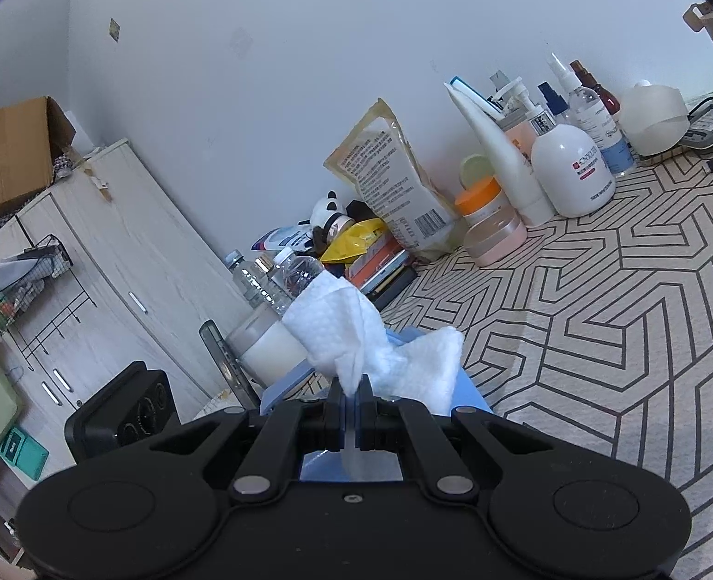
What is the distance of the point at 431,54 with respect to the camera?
0.417 m

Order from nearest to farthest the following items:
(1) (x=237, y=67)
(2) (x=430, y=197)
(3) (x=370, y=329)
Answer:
(3) (x=370, y=329), (2) (x=430, y=197), (1) (x=237, y=67)

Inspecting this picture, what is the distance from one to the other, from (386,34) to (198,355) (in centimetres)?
106.4

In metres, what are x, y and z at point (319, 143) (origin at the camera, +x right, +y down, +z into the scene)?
(-0.074, -0.300, 0.659)

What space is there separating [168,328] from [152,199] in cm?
50.2

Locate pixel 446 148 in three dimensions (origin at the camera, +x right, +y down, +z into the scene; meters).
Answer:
(0.144, -0.227, 0.504)

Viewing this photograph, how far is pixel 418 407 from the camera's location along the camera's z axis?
0.093 m

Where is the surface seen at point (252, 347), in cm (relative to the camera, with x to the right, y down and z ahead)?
(-14.1, 7.7, 44.9)

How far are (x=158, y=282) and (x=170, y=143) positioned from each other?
476 millimetres

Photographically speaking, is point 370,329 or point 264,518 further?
point 370,329

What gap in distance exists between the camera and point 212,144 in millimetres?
837

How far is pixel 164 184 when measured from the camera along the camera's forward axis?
1.107 metres

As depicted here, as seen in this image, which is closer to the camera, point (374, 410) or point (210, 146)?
point (374, 410)

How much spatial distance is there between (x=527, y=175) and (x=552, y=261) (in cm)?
10.9

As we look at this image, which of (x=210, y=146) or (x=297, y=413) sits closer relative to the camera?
(x=297, y=413)

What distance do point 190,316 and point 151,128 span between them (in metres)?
0.687

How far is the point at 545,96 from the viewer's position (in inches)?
11.48

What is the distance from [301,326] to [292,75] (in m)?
0.636

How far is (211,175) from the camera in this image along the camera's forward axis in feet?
3.025

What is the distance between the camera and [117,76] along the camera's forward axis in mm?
885

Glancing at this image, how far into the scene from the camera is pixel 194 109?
791 mm

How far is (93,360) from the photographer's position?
0.860 meters

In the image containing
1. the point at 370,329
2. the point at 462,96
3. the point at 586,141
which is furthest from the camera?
the point at 462,96
